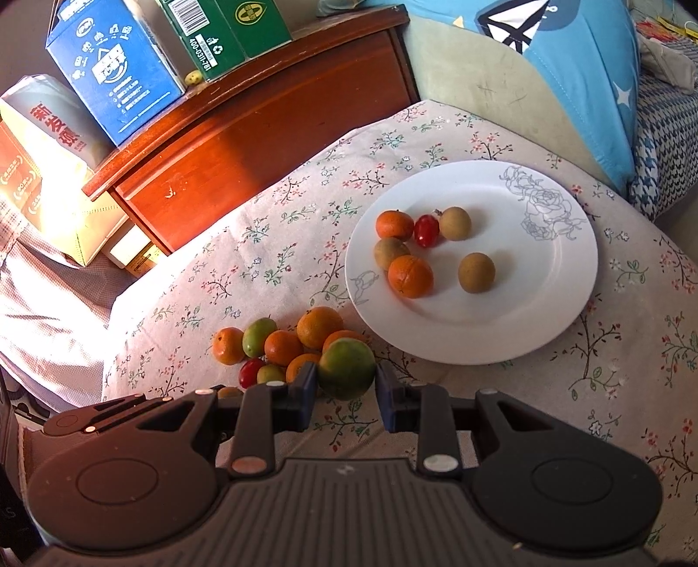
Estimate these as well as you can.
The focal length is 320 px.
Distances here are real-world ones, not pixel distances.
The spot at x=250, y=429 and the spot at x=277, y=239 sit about 0.30 meters from each other.
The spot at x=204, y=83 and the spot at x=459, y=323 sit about 0.42 meters from each other.
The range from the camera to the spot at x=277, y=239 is 0.35 meters.
